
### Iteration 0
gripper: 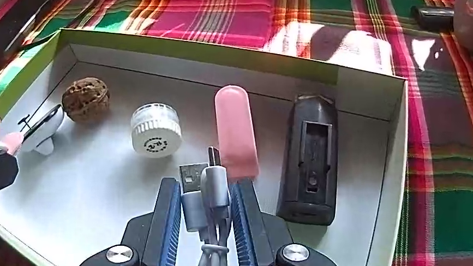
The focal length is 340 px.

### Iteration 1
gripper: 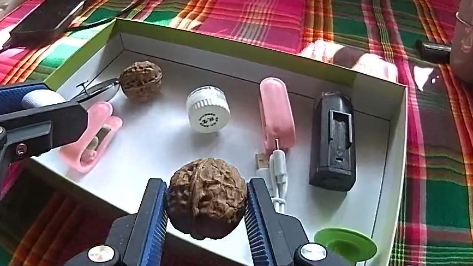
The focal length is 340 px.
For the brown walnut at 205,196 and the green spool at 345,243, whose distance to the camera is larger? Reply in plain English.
The green spool sits farther back.

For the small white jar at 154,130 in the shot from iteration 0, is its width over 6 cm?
Nope.

